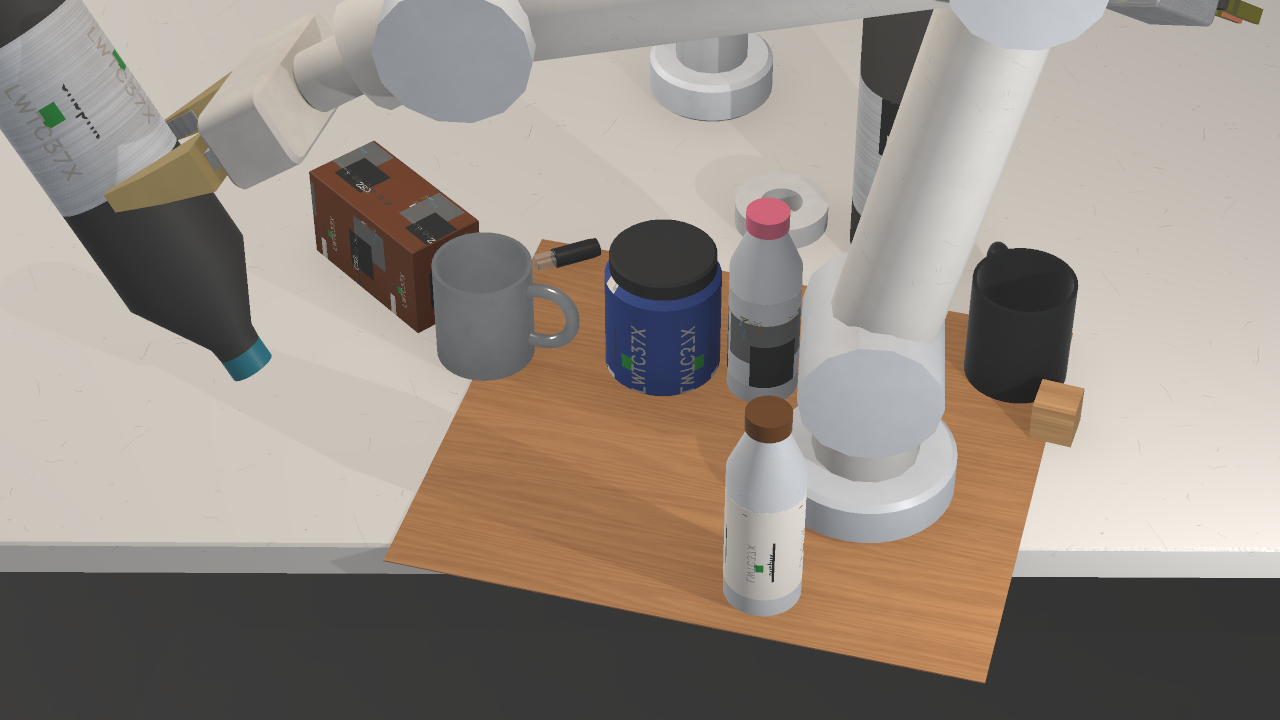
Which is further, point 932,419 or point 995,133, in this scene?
point 932,419

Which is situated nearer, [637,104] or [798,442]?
[798,442]

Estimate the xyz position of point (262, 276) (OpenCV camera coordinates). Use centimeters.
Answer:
(-28.2, -6.2, 206.3)

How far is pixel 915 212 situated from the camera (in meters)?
1.693

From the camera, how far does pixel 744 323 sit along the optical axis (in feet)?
6.267

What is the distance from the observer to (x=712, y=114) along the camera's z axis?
86.59 inches

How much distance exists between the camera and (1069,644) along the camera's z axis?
118.97 inches

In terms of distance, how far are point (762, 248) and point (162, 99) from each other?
0.605 metres

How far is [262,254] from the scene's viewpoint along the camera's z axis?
6.832 feet

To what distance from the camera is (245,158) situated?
166.5 centimetres

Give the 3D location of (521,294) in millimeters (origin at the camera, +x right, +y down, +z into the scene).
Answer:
(-83, -46, 1938)

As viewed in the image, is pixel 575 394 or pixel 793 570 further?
pixel 575 394

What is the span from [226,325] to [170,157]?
149mm

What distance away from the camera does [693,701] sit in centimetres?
296.0

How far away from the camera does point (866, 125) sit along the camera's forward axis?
199.9 cm

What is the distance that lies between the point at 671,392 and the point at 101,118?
1.510 ft

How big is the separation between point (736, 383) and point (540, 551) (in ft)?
0.674
